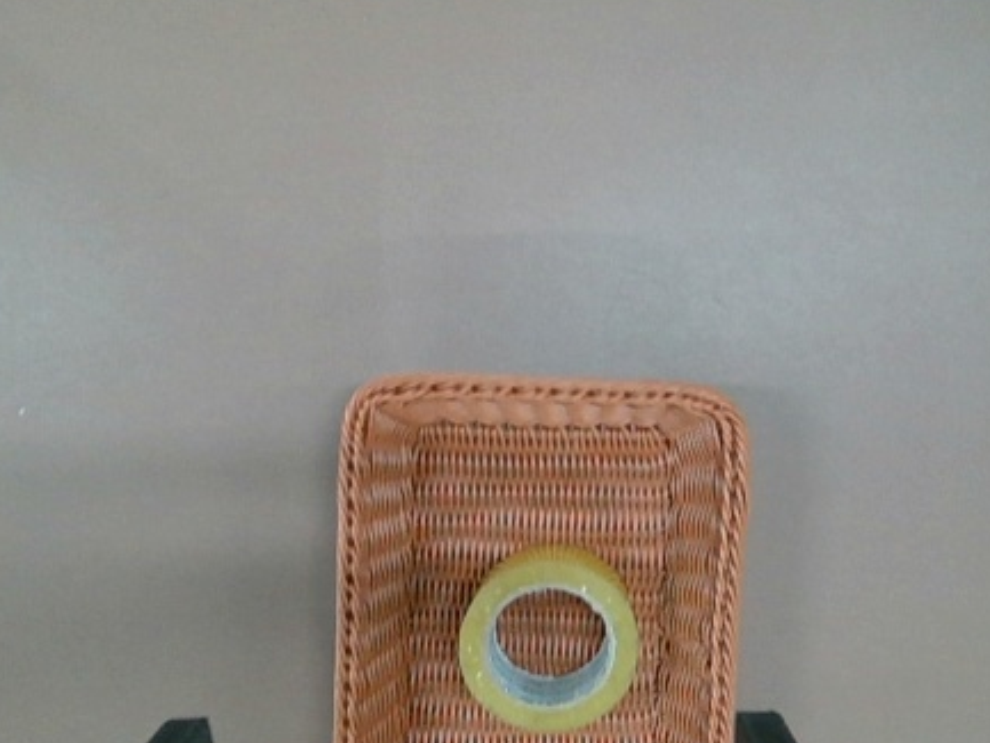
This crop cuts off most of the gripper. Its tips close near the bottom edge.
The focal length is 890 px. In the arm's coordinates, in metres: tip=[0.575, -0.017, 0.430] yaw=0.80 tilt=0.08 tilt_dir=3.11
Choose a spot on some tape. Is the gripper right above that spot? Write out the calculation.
Tape: pixel (476, 645)
Where the gripper would land: (547, 462)
Error right in the image ≈ -0.044 m
Error up in the image ≈ -0.110 m
Image right, in the arm's axes = (cos(yaw), sin(yaw)) = (cos(0.80), sin(0.80)) = (0.697, 0.717)
Image up, in the arm's axes = (-sin(yaw), cos(yaw)) = (-0.717, 0.697)
Move = error right · image right + error up · image up = -0.044 · (0.697, 0.717) + (-0.110) · (-0.717, 0.697) = (0.048, -0.108) m
Target = tip + move = (0.575, -0.017) + (0.048, -0.108) = (0.623, -0.125) m
Distance to move = √(0.048² + (-0.108)²) = 0.118 m
Lined up (within 0.02 m)? 0.118 ≥ 0.02, so no
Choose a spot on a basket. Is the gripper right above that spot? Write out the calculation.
Basket: pixel (369, 634)
Where the gripper would land: (547, 462)
Error right in the image ≈ -0.112 m
Error up in the image ≈ -0.103 m
Image right, in the arm's axes = (cos(yaw), sin(yaw)) = (cos(0.80), sin(0.80)) = (0.697, 0.717)
Image up, in the arm's axes = (-sin(yaw), cos(yaw)) = (-0.717, 0.697)
Move = error right · image right + error up · image up = -0.112 · (0.697, 0.717) + (-0.103) · (-0.717, 0.697) = (-0.004, -0.152) m
Target = tip + move = (0.575, -0.017) + (-0.004, -0.152) = (0.571, -0.169) m
Distance to move = √((-0.004)² + (-0.152)²) = 0.152 m
Lined up (within 0.02 m)? 0.152 ≥ 0.02, so no
